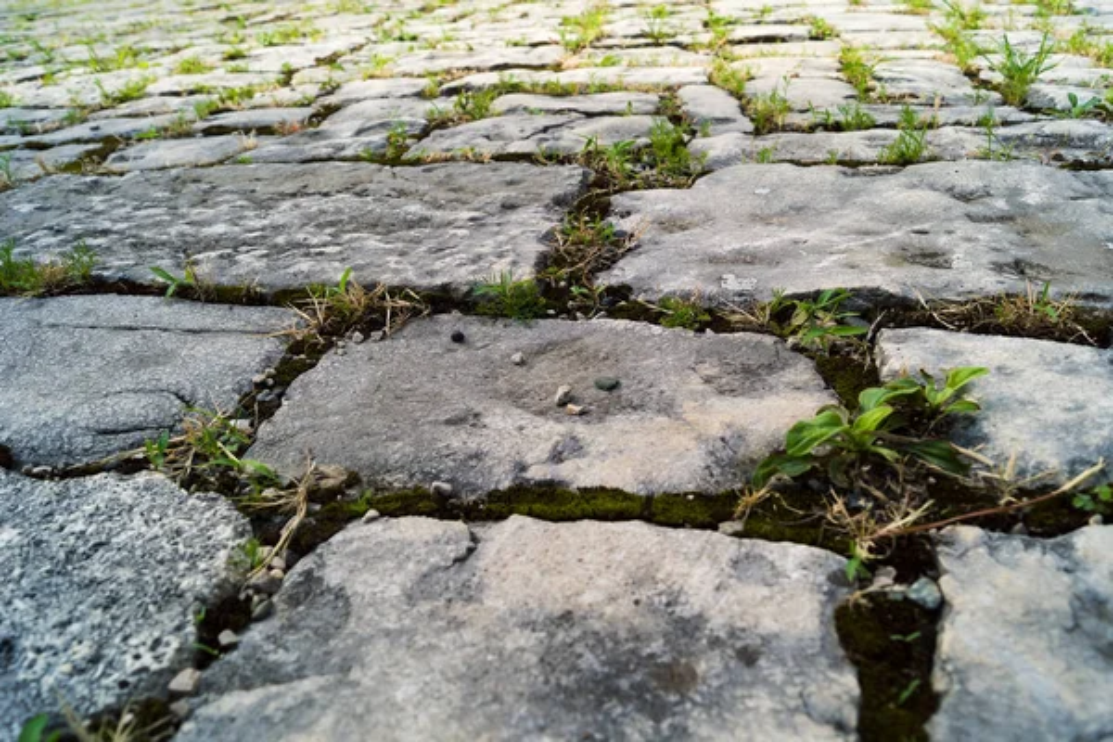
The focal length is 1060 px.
the weathered paving stone at pixel x=524, y=422 tip-to-tip length	29.9 cm
